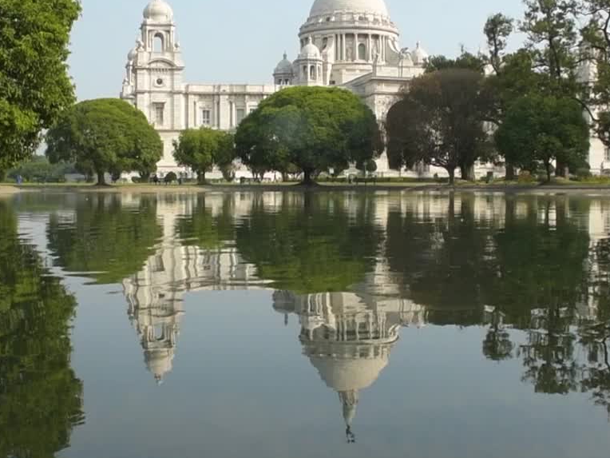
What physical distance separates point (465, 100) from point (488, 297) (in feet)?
184

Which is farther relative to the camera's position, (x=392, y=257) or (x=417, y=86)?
(x=417, y=86)

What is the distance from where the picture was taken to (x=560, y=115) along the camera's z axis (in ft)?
182

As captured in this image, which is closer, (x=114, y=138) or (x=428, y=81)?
(x=428, y=81)

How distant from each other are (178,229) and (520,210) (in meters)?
13.3

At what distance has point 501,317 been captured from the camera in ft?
25.0

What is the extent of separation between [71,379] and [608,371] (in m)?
3.37

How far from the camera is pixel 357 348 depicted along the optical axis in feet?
20.8

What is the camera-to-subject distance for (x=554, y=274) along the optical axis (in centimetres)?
1047

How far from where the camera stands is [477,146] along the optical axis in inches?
2496

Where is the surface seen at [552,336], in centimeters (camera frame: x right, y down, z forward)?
(186, 81, 673)

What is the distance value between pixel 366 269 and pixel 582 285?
2716 mm

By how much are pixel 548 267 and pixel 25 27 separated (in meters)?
22.3

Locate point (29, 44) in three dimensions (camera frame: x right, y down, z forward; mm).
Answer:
(-8867, -5928, 28135)

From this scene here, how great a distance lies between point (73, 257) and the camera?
12.9m

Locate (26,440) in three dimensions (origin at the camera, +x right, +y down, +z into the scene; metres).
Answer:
(-1.34, 1.02, 4.27)

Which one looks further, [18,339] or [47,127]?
[47,127]

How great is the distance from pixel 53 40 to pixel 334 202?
13.8 metres

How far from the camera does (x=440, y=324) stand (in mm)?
7353

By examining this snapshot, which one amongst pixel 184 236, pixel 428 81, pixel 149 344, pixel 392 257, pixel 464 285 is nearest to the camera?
pixel 149 344

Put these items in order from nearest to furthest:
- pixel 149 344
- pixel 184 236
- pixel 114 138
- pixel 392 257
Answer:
1. pixel 149 344
2. pixel 392 257
3. pixel 184 236
4. pixel 114 138

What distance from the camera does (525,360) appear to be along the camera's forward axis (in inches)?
236

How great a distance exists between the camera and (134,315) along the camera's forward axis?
7.78 m
